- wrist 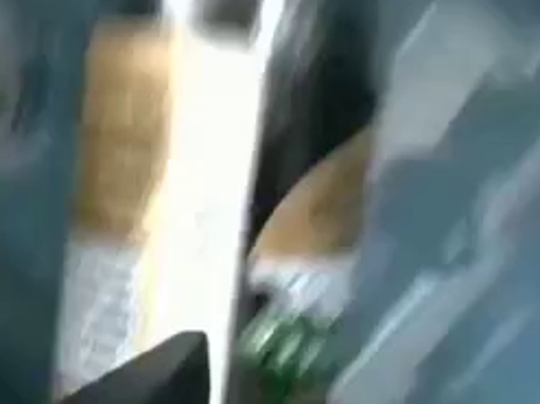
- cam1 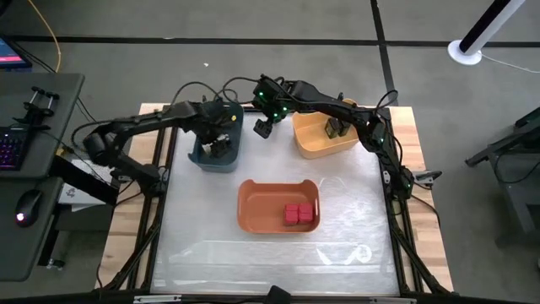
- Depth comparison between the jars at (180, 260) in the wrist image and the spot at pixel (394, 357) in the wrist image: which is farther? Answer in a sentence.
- Comparing the spot at pixel (394, 357) in the wrist image and the jars at (180, 260) in the wrist image, the more distant object is the spot at pixel (394, 357) in the wrist image.
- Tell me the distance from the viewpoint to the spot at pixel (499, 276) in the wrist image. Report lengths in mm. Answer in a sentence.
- From the lens, the spot at pixel (499, 276) in the wrist image is about 183 mm away.
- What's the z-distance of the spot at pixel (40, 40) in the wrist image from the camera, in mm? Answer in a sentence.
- Looking through the camera, the spot at pixel (40, 40) in the wrist image is about 177 mm away.
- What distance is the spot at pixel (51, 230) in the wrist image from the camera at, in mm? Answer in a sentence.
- The depth of the spot at pixel (51, 230) in the wrist image is 183 mm.
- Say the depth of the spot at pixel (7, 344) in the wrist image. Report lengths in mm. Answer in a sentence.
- Looking through the camera, the spot at pixel (7, 344) in the wrist image is about 183 mm away.
